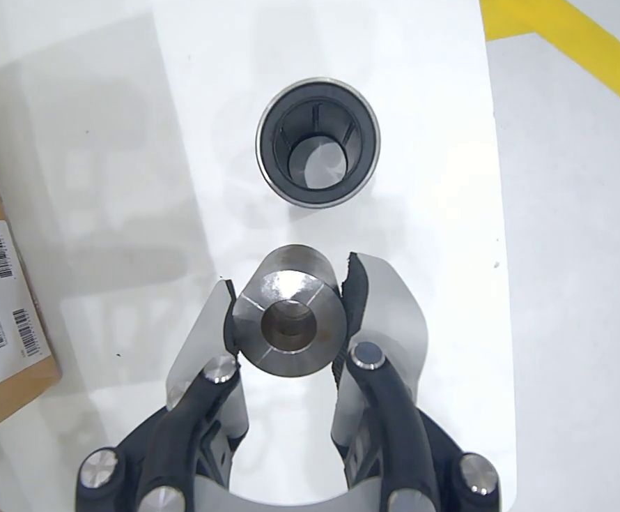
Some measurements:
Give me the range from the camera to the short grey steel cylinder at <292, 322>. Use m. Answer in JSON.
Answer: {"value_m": 0.103}
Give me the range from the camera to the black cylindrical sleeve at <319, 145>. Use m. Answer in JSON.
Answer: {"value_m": 0.206}
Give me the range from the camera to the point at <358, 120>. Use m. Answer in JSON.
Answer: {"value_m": 0.137}
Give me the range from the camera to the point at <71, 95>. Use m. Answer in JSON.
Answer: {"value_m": 0.208}
